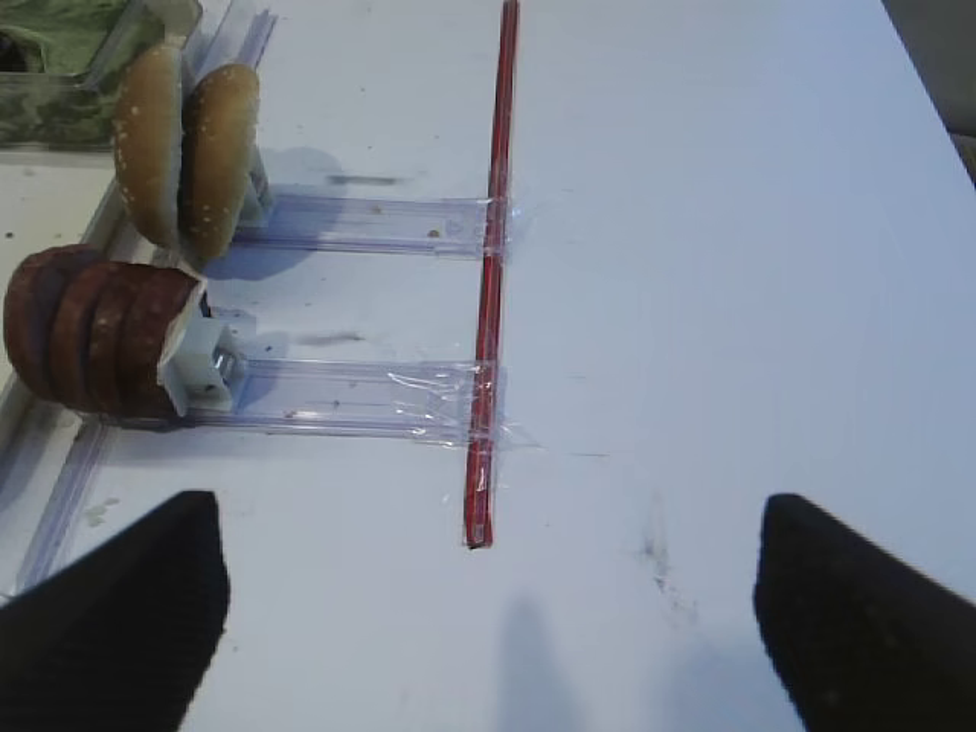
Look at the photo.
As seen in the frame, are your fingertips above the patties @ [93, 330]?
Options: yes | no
no

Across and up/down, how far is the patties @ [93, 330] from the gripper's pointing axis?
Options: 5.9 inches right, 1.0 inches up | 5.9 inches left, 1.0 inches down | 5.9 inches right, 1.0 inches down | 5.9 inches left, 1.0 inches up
5.9 inches left, 1.0 inches down

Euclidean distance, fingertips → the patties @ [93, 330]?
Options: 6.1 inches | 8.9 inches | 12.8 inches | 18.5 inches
8.9 inches

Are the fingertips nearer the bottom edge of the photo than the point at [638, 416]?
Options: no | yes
yes

